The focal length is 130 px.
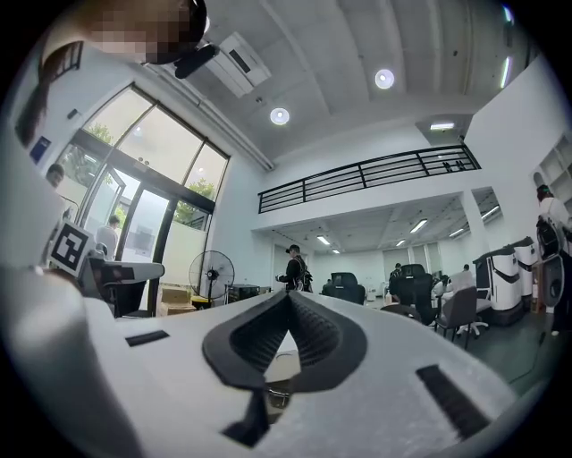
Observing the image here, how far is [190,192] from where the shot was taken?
2.932m

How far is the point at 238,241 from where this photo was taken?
145.70 inches

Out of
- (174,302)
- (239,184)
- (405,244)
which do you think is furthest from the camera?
(405,244)

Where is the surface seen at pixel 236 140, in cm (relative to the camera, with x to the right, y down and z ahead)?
(-171.4, -285.2, 397.1)

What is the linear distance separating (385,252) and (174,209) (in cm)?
890.3

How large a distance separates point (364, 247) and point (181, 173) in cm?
790.7

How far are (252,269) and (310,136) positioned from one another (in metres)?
4.977

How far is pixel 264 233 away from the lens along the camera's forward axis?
15.728 ft

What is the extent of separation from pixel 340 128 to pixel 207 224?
5091 millimetres

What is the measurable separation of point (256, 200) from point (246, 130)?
288.9cm

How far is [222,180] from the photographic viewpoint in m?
3.829

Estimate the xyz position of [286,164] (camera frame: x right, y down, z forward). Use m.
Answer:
(-0.029, -2.297, 4.810)

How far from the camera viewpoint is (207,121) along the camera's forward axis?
10.306 ft

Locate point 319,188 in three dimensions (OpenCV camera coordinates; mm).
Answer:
(916, -1052, 3701)

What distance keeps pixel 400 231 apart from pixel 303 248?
4657 mm

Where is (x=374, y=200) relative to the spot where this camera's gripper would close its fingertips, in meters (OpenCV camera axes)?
(1.899, -0.588, 2.521)

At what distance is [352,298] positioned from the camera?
4.526ft

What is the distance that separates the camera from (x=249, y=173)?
4661 mm

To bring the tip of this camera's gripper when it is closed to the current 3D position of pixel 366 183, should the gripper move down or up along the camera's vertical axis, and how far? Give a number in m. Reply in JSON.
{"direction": "up", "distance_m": 1.102}

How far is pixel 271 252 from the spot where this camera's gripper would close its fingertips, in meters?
4.928

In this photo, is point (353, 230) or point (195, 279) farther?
point (353, 230)

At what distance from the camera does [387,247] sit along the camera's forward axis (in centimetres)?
600.1

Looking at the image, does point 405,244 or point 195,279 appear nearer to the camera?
point 195,279

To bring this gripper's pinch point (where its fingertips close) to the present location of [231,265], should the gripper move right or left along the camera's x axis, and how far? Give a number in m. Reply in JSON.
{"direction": "left", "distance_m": 1.009}

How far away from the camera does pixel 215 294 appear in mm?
2086

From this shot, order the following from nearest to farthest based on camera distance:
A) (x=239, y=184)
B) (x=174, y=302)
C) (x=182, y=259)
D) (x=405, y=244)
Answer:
(x=174, y=302), (x=182, y=259), (x=239, y=184), (x=405, y=244)

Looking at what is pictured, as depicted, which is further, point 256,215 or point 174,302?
point 256,215
